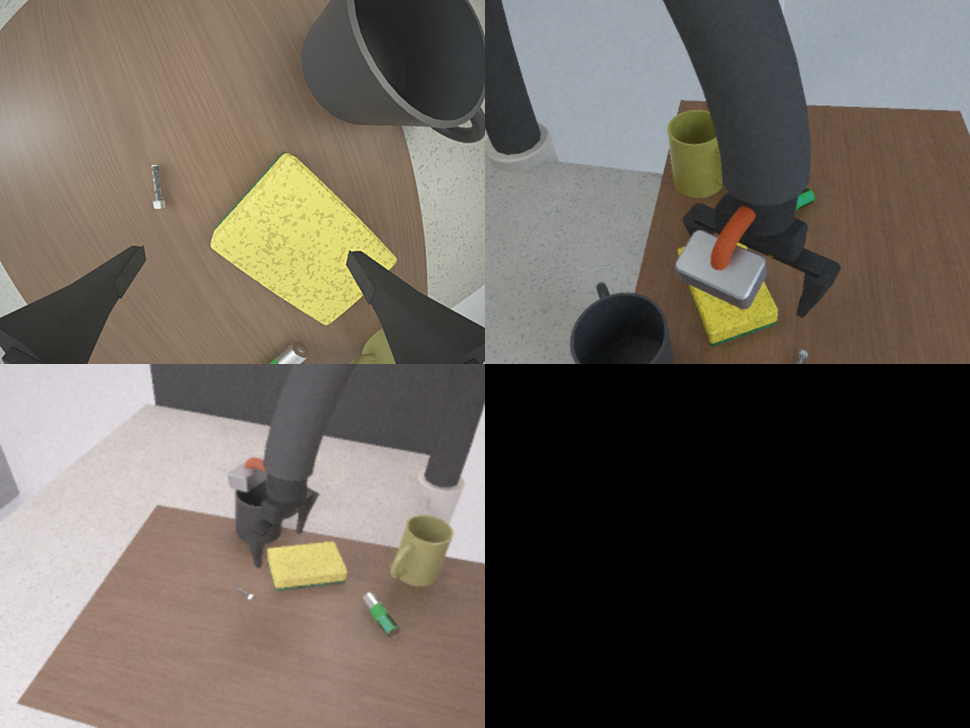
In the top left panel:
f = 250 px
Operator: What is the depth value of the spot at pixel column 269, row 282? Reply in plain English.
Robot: 15.3 cm.
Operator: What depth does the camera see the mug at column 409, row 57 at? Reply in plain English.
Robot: Looks like 13.4 cm.
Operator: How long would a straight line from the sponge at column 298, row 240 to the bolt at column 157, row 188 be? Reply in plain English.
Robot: Just about 9.7 cm.
